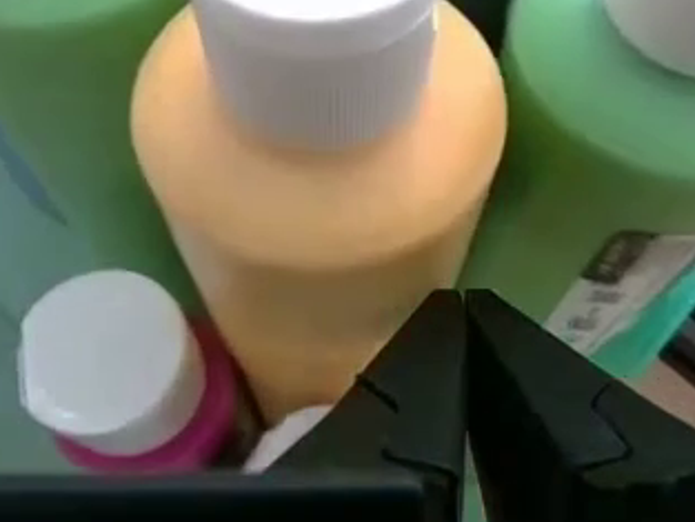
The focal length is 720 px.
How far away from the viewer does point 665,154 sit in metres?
0.089

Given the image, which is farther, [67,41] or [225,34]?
[67,41]

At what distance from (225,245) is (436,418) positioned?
0.114 feet

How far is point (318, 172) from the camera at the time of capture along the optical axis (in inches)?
3.32

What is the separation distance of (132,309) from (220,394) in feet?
0.078

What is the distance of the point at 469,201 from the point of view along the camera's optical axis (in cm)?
9.1

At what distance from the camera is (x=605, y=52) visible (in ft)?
0.292

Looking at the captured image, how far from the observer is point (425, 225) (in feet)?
0.287

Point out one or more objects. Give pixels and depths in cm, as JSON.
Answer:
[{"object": "green bottle", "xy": [676, 121], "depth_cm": 8.7}, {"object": "yellow bottle", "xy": [323, 143], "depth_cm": 8.2}]

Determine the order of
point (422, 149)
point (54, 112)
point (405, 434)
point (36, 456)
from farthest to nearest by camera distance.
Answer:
point (36, 456) → point (54, 112) → point (422, 149) → point (405, 434)

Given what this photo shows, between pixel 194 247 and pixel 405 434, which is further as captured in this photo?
pixel 194 247

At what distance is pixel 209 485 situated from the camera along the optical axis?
0.035 meters

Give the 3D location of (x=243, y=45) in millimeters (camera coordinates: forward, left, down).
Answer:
(69, 10, -21)

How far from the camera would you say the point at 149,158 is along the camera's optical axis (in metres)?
0.089

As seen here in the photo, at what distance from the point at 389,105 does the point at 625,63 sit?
0.033 metres

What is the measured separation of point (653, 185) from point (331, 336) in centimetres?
5.1

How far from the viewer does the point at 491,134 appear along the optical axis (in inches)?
3.63

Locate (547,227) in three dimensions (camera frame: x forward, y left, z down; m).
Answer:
(0.110, -0.031, -0.005)
